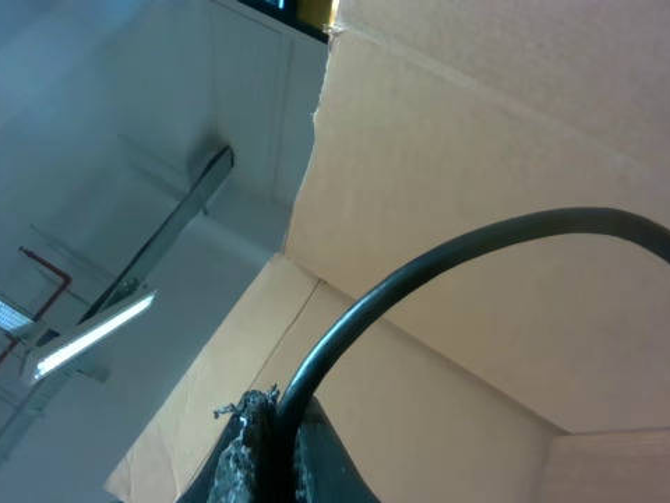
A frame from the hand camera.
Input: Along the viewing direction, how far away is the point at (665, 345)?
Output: 25.4 inches.
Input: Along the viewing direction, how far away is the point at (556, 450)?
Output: 42.9 inches.
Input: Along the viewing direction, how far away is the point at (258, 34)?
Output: 107.9 inches.
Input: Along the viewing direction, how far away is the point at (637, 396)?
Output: 30.2 inches.
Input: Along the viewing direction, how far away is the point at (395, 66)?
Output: 20.4 inches.
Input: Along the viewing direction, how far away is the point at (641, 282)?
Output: 23.0 inches.
